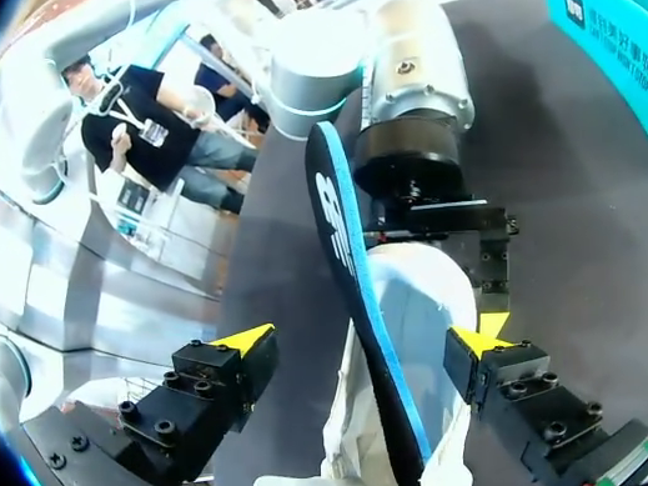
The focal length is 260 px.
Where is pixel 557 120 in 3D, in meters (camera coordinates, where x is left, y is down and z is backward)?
(-0.248, -0.134, -0.176)

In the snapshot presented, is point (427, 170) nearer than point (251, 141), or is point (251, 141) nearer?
point (427, 170)

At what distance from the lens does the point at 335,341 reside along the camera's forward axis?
0.864 feet

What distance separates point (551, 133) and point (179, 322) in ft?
2.659

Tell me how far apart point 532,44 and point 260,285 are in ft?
1.846

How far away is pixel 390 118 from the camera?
0.203 m

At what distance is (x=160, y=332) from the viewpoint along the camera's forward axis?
0.547 metres

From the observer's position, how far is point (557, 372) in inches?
4.84

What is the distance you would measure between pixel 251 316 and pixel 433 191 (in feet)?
1.000

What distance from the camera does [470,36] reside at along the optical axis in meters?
0.296

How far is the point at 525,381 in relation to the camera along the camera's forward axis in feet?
0.186

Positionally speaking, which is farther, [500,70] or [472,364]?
[500,70]

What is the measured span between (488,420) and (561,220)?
0.197m

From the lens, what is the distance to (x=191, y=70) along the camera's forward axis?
161.5cm

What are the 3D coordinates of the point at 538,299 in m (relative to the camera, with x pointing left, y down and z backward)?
(-0.169, 0.048, -0.155)

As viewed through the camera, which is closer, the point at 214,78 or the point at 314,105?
the point at 314,105

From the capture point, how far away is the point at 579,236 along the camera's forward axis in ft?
0.467
